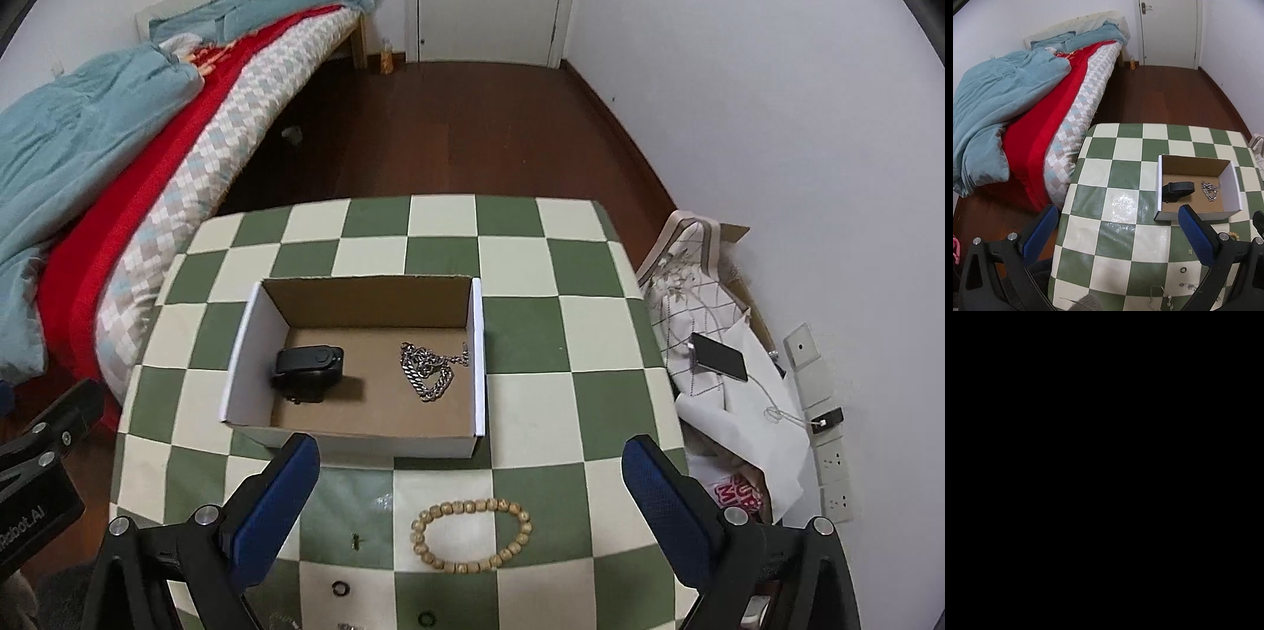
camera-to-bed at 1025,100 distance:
19.6 inches
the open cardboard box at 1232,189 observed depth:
8.8 inches
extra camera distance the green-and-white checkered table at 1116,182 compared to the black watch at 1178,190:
3.5 inches
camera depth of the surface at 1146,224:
10.7 inches
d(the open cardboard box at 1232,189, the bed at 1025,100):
28.4 inches
